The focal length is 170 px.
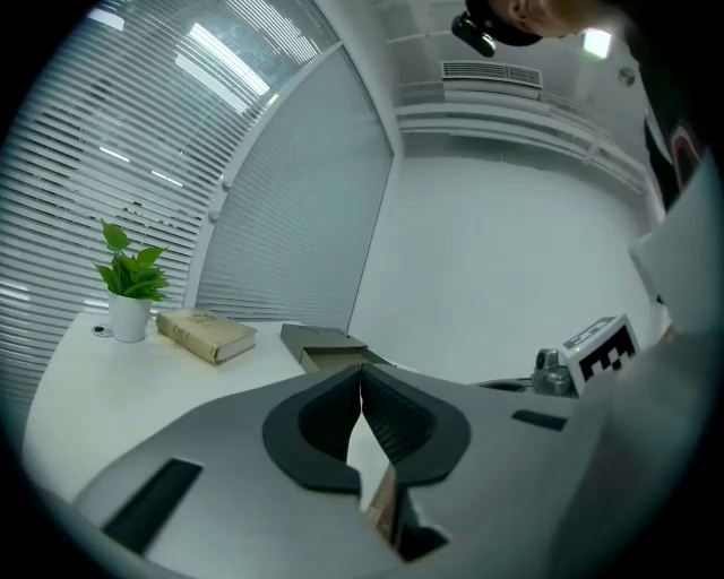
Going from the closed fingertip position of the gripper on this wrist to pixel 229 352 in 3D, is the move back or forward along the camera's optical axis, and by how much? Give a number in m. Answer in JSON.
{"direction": "forward", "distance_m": 0.189}

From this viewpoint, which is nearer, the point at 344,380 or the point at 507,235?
the point at 344,380

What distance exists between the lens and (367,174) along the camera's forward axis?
1.099 m

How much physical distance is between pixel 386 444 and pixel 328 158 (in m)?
1.024

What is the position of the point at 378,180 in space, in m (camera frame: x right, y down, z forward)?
(0.143, -0.878, 1.264)

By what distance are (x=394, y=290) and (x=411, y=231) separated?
1.734ft

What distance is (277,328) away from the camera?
61.9 cm

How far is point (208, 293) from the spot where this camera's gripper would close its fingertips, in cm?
58.8

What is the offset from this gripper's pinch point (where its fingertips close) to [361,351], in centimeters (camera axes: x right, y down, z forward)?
(-0.6, 16.2, 44.1)

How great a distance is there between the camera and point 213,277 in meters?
0.441

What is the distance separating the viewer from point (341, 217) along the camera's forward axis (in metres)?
0.964

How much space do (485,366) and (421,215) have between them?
1329mm

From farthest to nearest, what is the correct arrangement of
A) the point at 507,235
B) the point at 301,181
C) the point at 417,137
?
the point at 417,137, the point at 507,235, the point at 301,181

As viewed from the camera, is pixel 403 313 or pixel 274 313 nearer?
pixel 274 313

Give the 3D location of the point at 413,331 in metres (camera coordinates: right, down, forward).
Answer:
(0.399, 0.342, 1.244)

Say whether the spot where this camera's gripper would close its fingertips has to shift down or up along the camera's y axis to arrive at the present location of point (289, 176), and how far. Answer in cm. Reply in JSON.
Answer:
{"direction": "up", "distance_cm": 50.3}

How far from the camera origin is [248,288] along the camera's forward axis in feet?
1.844

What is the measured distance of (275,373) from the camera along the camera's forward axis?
1.051ft

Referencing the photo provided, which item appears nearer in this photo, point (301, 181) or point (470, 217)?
point (301, 181)

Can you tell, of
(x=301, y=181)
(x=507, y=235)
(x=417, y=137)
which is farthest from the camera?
(x=417, y=137)

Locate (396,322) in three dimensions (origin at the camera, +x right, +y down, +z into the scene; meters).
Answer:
(0.275, 0.278, 1.288)

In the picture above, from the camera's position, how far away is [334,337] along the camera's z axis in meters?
0.561

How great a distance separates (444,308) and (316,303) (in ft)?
3.002

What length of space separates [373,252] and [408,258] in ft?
0.950

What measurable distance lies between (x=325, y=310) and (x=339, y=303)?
0.517ft

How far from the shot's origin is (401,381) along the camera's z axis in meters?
0.081

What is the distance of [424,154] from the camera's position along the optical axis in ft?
4.943
